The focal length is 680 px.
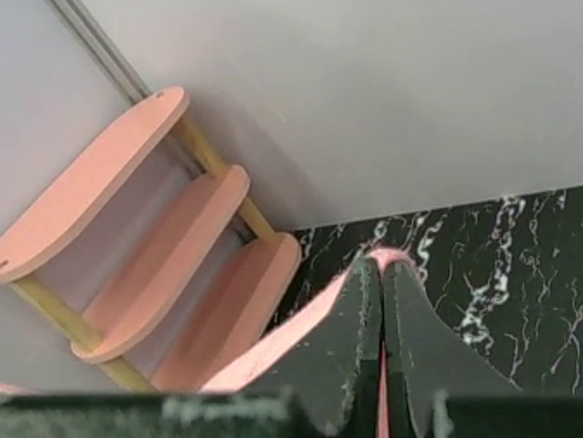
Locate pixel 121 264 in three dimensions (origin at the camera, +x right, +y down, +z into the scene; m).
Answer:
(-0.258, 0.068, 1.104)

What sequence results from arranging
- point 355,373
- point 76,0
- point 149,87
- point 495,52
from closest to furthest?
point 355,373, point 495,52, point 76,0, point 149,87

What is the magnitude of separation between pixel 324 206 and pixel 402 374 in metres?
1.136

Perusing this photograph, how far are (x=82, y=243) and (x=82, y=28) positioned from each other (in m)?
0.339

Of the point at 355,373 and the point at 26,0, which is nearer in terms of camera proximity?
the point at 355,373

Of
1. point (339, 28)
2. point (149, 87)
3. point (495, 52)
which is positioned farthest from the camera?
point (149, 87)

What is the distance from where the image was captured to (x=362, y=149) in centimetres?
107.8

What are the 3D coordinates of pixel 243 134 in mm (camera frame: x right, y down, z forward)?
(-78, -144, 1159)

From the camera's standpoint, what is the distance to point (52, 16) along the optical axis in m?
1.086

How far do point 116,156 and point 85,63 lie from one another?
0.233 m

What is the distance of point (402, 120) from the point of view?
998 millimetres

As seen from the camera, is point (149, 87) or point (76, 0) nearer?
point (76, 0)

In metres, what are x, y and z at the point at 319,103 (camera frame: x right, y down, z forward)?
(0.044, -0.179, 1.040)

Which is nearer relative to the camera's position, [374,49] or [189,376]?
[374,49]

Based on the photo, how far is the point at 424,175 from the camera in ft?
3.490

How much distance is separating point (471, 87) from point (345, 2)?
0.679ft

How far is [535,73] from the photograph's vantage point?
84.8 cm

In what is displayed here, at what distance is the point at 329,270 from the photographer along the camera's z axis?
114.8 centimetres

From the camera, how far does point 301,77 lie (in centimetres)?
101.5

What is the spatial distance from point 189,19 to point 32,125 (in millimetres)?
276

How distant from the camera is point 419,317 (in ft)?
0.347

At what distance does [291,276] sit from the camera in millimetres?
1158

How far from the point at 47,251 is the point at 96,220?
0.217 m
